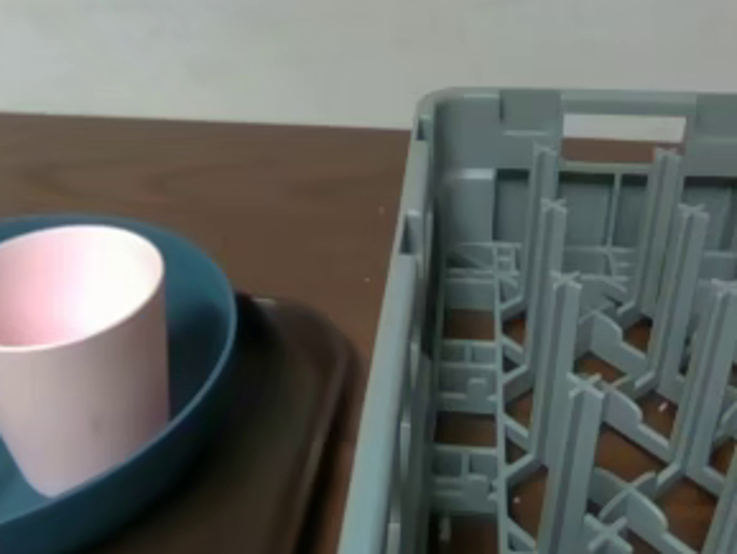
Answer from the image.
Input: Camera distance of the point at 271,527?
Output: Roughly 30.0 centimeters.
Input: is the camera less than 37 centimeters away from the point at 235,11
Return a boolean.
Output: false
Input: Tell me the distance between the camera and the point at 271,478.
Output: The camera is 31.9 centimeters from the point at 271,478.
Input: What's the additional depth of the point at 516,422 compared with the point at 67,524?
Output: Just about 7.2 centimeters.
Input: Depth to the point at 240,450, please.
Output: Close to 33.2 centimeters.
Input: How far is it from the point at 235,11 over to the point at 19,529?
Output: Somewhere around 41.1 centimeters.
